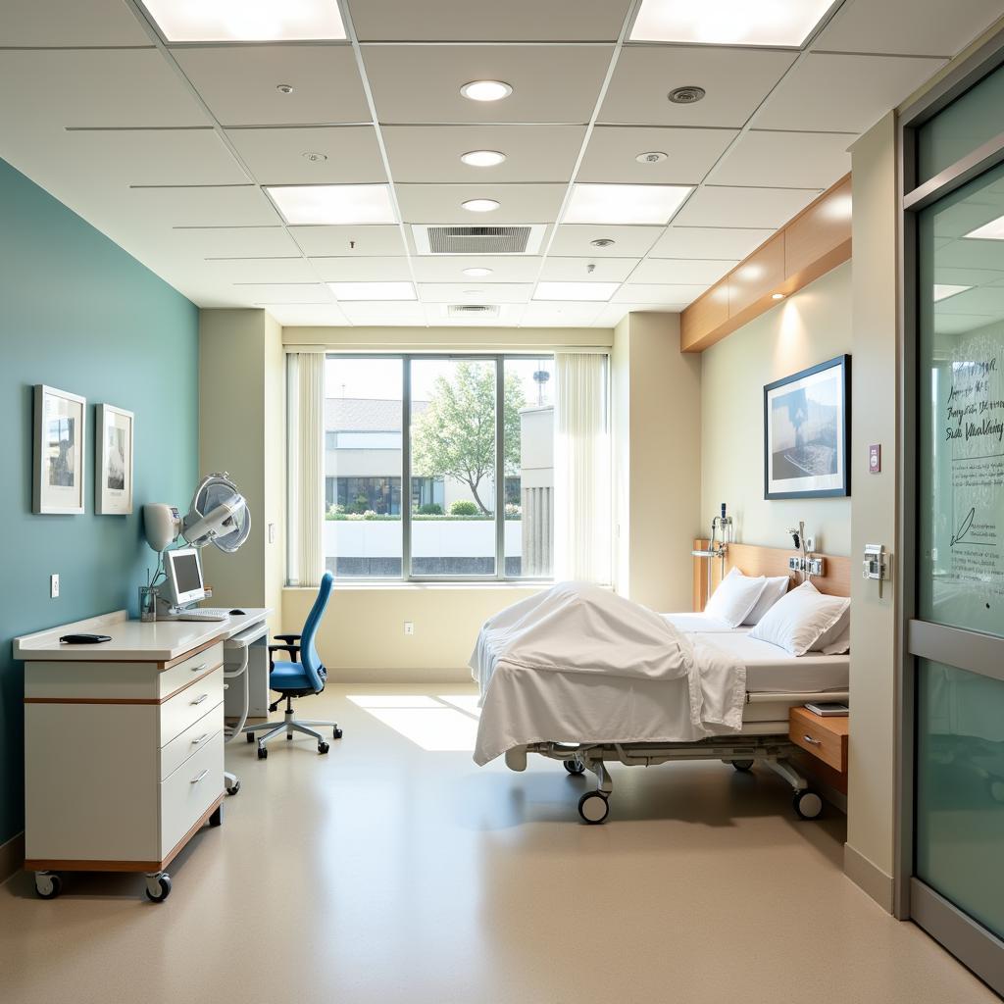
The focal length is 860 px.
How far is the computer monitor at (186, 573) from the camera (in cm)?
476.2
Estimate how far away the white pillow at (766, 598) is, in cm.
486.7
